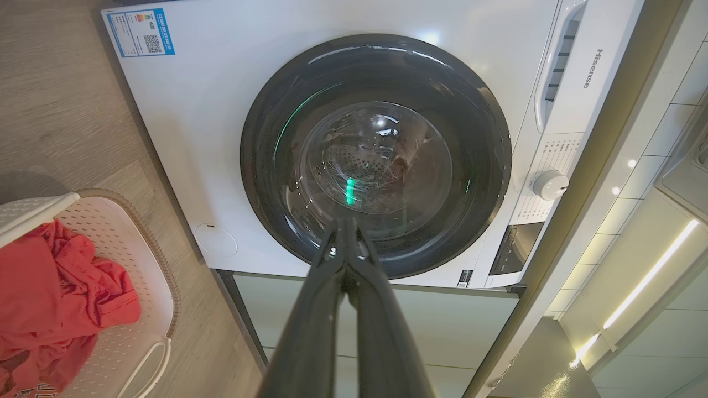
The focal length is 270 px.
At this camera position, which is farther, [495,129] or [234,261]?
[234,261]

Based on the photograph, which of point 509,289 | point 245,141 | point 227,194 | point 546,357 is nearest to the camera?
point 245,141

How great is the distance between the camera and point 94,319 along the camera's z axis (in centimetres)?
38.2

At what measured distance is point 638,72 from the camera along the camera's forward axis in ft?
1.16

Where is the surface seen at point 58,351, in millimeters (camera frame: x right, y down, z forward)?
(-415, 227, 354)

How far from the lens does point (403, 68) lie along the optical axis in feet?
1.23

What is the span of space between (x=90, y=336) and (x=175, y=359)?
31.9 centimetres

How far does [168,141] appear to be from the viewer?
0.53 meters

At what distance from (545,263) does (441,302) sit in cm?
26.5

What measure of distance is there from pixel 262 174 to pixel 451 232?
1.233 ft

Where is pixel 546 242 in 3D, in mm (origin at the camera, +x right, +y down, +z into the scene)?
(405, 108, 559)

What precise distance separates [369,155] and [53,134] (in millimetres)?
499

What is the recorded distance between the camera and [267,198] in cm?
52.7

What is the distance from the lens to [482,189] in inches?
18.23

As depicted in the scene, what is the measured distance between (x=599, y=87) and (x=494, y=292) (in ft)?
1.64

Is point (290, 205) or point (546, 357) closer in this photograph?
point (290, 205)

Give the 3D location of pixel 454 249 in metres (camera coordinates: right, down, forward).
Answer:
(0.203, 0.117, 0.540)

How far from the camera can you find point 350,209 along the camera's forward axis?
1.890 ft

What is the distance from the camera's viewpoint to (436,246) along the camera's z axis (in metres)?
0.55

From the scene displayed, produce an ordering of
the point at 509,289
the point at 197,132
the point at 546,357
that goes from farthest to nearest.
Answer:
the point at 546,357, the point at 509,289, the point at 197,132

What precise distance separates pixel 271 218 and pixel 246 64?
285 mm

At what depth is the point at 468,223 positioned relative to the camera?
0.51m

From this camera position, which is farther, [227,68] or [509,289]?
[509,289]
